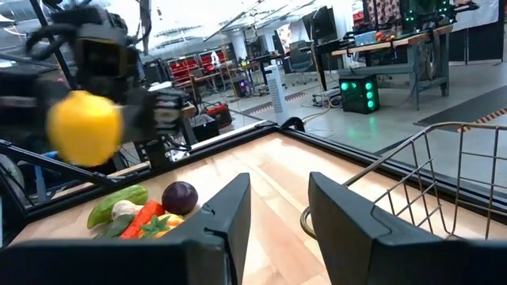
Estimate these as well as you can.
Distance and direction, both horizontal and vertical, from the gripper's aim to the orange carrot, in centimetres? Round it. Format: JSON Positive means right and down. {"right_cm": -19, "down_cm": 23}
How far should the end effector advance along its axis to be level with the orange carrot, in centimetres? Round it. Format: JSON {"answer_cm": 31}
